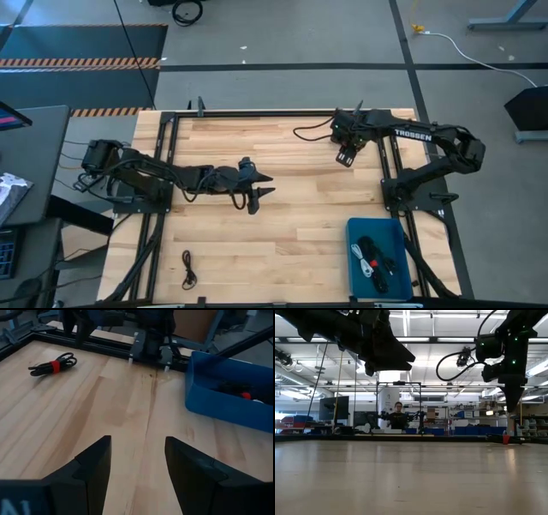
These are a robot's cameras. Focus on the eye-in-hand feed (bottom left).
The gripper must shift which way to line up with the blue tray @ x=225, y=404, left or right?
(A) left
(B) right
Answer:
B
